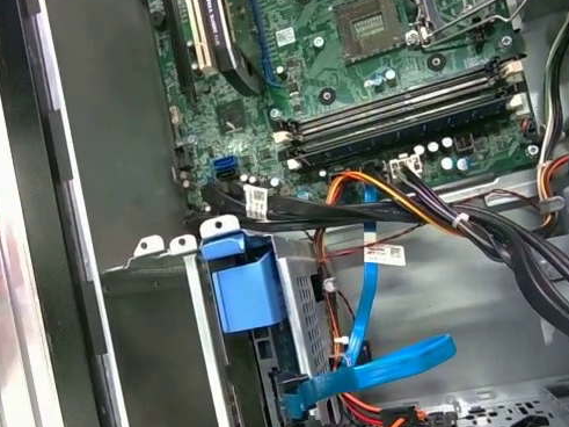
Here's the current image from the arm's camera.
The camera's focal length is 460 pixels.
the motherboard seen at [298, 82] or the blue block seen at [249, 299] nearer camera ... The blue block
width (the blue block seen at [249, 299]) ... 2.7 cm
